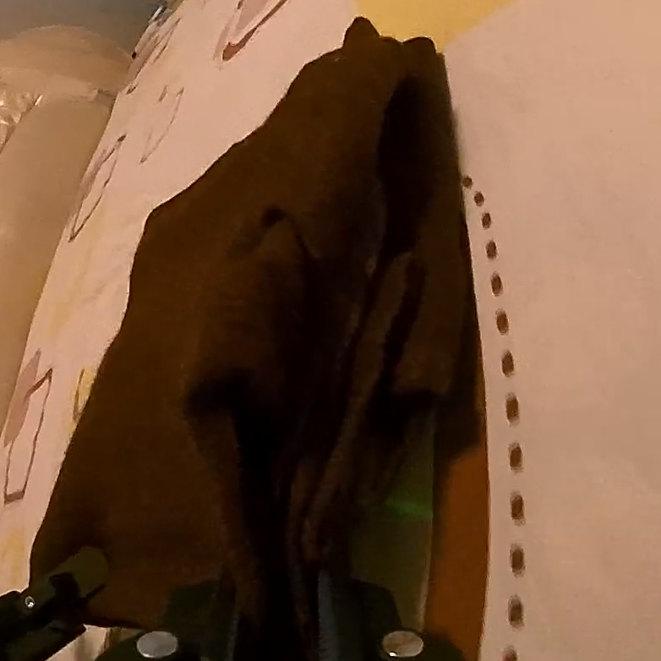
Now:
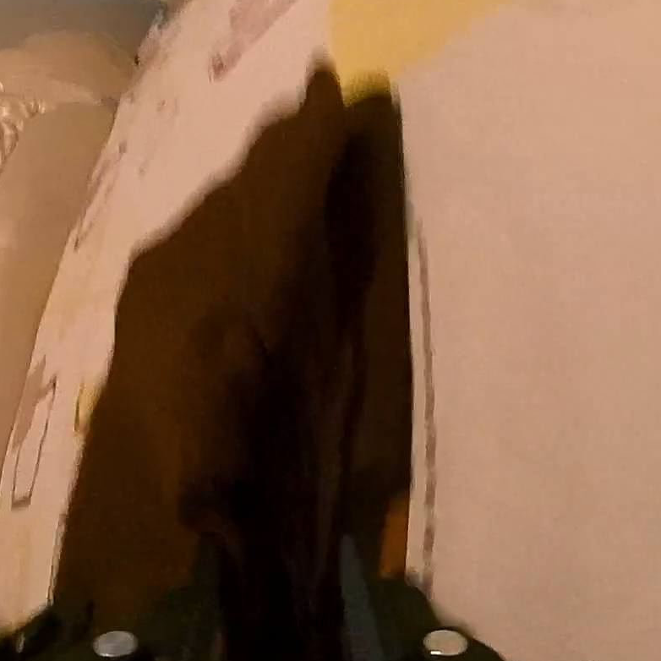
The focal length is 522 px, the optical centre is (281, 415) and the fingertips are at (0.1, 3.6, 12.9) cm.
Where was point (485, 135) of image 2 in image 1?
[543, 104]
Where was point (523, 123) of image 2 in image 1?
[583, 94]
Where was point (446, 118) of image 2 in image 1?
[499, 89]
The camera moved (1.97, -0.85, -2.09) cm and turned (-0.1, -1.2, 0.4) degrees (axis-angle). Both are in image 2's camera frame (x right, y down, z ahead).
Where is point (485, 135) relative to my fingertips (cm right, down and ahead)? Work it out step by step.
In image 1: (543, 104)
Lens distortion: too large to triangulate
Depth by eye ≈ 15.8 cm
Right of the camera ≈ 7.4 cm
Down from the camera ≈ -10.1 cm
From the fingertips = (right, down, depth) - fingertips = (7.4, -10.1, 15.8) - (0.1, 3.6, 12.9) = (7.3, -13.7, 2.9) cm
Between the fingers? no
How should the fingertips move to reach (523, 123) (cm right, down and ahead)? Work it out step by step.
In image 1: (583, 94)
Lens distortion: too large to triangulate
Depth by eye ≈ 14.4 cm
Right of the camera ≈ 8.3 cm
Down from the camera ≈ -10.0 cm
From the fingertips = (right, down, depth) - fingertips = (8.3, -10.0, 14.4) - (0.1, 3.6, 12.9) = (8.2, -13.6, 1.5) cm
Between the fingers? no
